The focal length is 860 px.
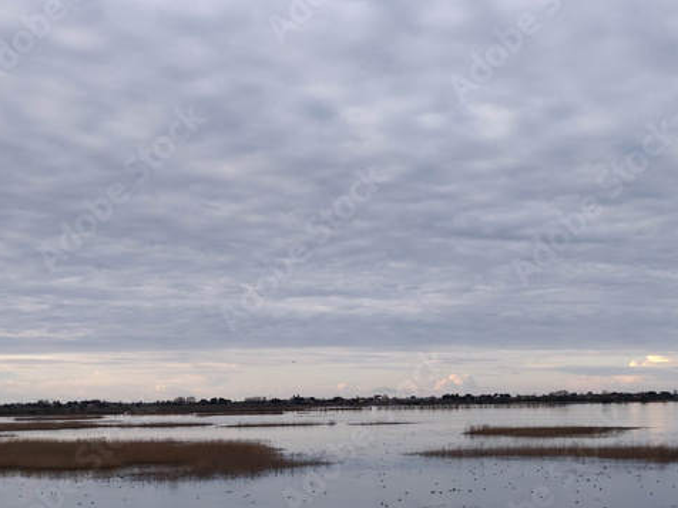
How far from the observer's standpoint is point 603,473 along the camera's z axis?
3957 cm

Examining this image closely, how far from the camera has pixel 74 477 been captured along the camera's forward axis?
44399 millimetres

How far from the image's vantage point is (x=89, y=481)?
4226 cm

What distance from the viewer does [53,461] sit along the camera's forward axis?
171 feet

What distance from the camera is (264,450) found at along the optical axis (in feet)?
186

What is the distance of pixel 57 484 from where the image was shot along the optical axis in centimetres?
4181

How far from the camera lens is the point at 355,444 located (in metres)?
63.5
